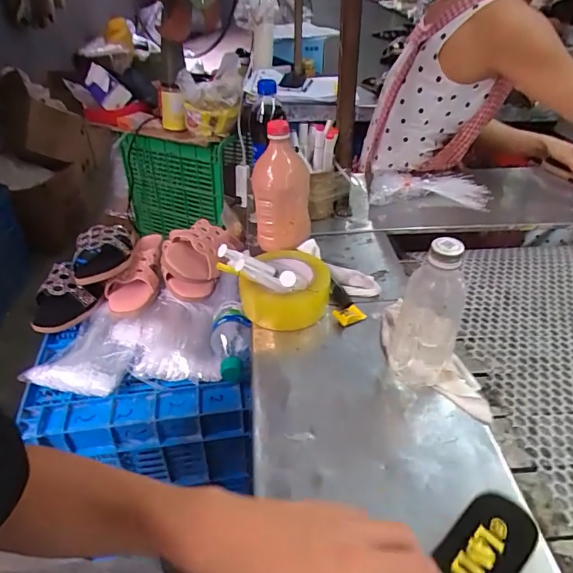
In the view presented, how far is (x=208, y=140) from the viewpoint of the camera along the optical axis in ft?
4.474

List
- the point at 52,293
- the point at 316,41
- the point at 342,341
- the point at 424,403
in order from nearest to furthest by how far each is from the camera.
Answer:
the point at 424,403 < the point at 342,341 < the point at 52,293 < the point at 316,41

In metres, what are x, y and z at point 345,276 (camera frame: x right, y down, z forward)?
(0.087, -0.015, 0.648)

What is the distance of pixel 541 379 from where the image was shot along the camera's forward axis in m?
0.544

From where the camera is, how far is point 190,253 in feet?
2.415

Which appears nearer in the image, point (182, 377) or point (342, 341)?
point (342, 341)

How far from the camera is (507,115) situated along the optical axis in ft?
4.353

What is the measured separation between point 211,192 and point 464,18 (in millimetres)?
916

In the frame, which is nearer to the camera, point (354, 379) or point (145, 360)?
point (354, 379)

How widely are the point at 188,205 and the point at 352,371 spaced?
1.185 metres

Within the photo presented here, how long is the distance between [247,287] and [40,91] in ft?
6.340

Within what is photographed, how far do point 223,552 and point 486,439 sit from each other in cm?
29.1

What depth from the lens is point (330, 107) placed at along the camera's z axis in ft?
4.286

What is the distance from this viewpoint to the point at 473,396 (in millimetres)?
482

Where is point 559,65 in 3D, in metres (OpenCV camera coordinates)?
(0.571, -0.463, 0.922)

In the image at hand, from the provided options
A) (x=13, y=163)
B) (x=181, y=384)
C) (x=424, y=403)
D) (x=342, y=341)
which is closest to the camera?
(x=424, y=403)

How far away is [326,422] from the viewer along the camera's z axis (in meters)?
0.469

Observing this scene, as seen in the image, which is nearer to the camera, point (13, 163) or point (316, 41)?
point (316, 41)

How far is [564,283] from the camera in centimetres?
71.0

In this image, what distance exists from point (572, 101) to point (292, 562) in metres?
1.277

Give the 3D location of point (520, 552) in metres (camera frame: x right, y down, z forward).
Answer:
(0.185, 0.210, 0.347)

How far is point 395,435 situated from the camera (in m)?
0.451

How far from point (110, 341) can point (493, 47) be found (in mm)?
843
